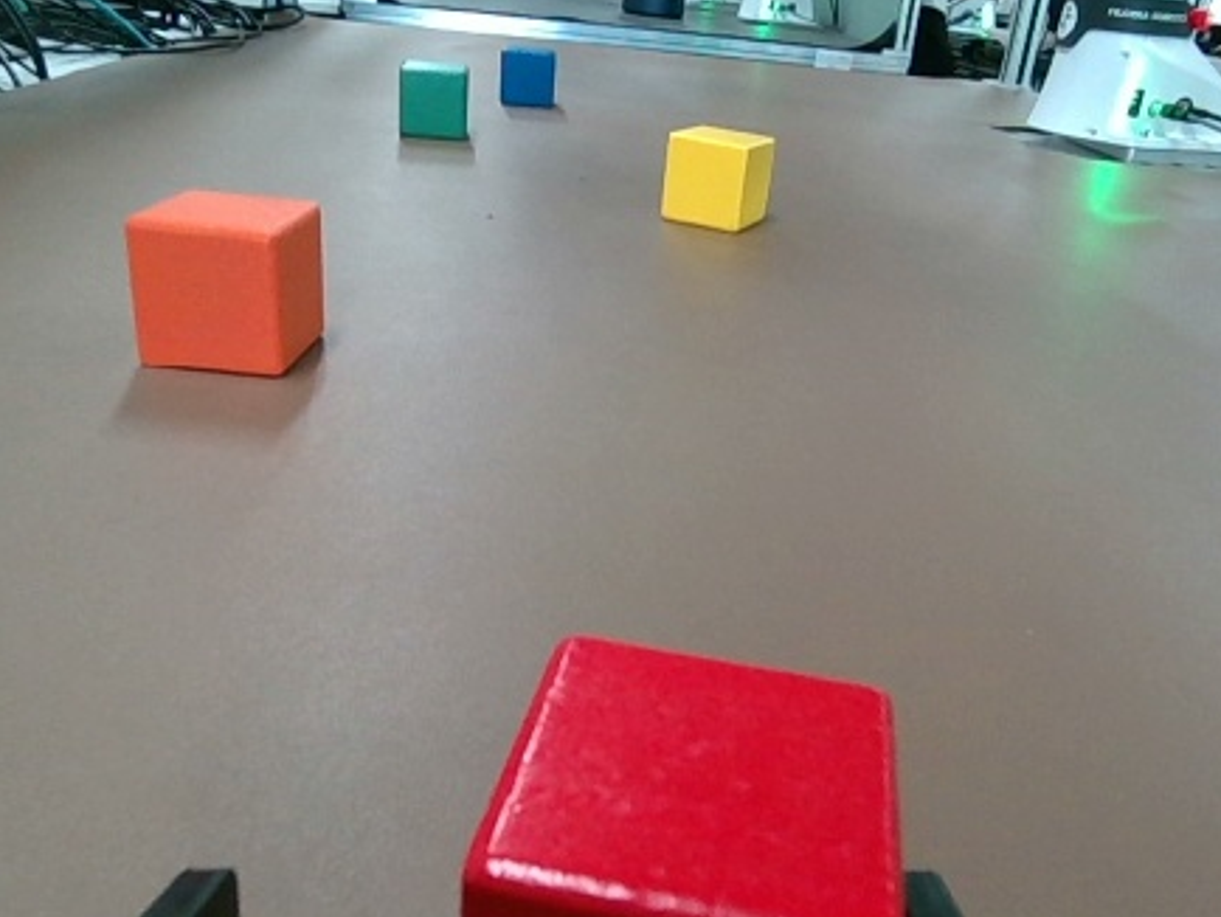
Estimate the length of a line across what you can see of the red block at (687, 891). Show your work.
Real size ≈ 4.8 cm
Edge pixels: (462, 891), (901, 891)
Apparent size = 901 - 462 = 439 px
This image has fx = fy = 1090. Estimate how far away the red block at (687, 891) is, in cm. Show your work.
Distance = focal length × real size / apparent size = 1090 × 4.8 / 439 = 11.9 cm
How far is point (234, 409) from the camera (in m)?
0.341
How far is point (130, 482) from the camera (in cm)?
29.0
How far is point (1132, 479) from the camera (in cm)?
35.9
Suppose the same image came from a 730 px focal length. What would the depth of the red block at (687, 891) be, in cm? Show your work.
Distance = focal length × real size / apparent size = 730 × 4.8 / 439 = 8.0 cm
